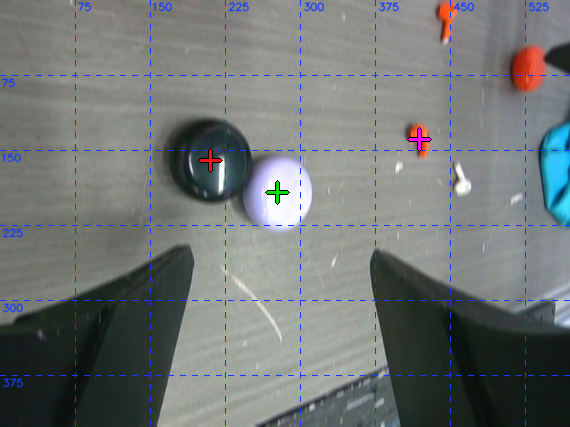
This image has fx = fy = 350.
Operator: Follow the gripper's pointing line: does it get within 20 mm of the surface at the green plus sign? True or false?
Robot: False
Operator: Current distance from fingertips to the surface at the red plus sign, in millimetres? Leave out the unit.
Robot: 76
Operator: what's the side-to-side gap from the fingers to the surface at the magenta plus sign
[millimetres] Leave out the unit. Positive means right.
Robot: +121
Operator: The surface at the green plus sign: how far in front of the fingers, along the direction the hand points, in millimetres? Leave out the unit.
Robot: 69
